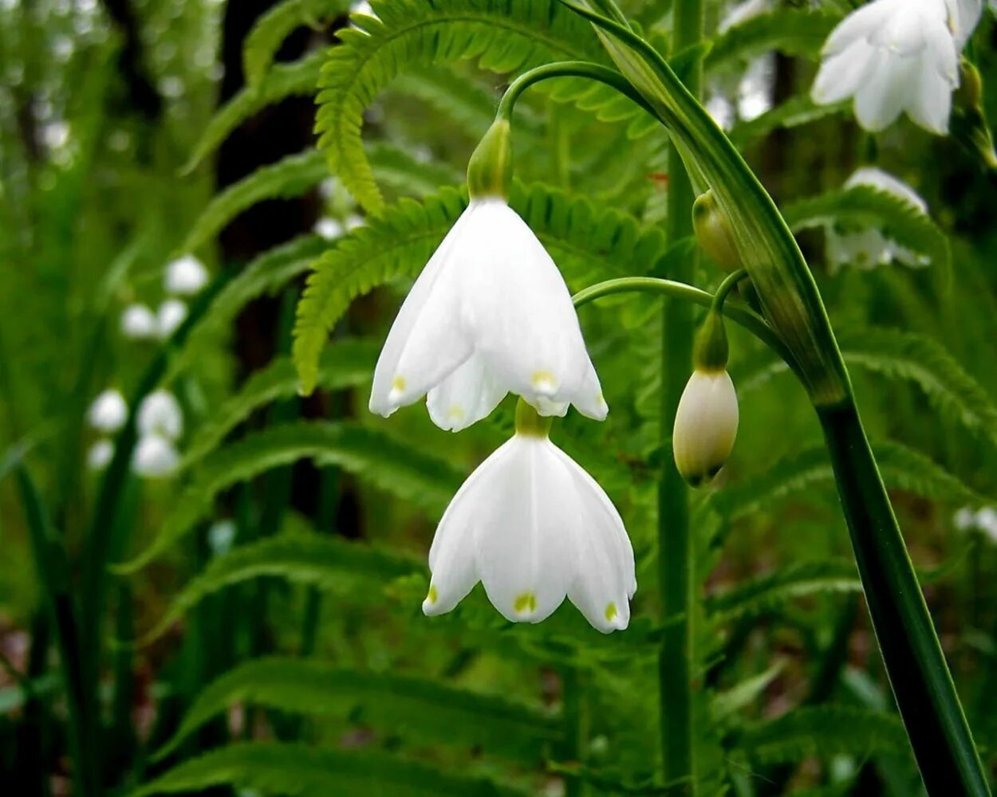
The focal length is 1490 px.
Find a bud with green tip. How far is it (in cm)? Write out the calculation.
Position in the image: (706, 409)
Edge pixels: (698, 486), (716, 313)
Size in the image = sqrt((716 - 698)^2 + (486 - 313)^2) = 174 px
Actual size ≈ 1.5 cm
Depth = focal length * actual size / size in the image = 1490 * 1.5 / 174 = 12.8 cm
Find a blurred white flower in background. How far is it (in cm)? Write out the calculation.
Position in the image: (872, 238)
Edge pixels: (857, 267), (896, 178)
Size in the image = sqrt((896 - 857)^2 + (267 - 178)^2) = 97 px
Actual size ≈ 1.4 cm
Depth = focal length * actual size / size in the image = 1490 * 1.4 / 97 = 21.5 cm
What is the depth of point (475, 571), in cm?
13.6
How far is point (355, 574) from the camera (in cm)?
22.5
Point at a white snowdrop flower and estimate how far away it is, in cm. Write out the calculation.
Position in the image: (486, 316)
Edge pixels: (481, 418), (502, 122)
Size in the image = sqrt((502 - 481)^2 + (418 - 122)^2) = 297 px
Actual size ≈ 2.5 cm
Depth = focal length * actual size / size in the image = 1490 * 2.5 / 297 = 12.5 cm
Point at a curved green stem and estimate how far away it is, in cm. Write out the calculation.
Position in the image: (692, 297)
Edge pixels: (578, 291), (792, 355)
Size in the image = sqrt((792 - 578)^2 + (355 - 291)^2) = 223 px
Actual size ≈ 2.0 cm
Depth = focal length * actual size / size in the image = 1490 * 2.0 / 223 = 13.4 cm
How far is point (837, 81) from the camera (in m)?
0.17
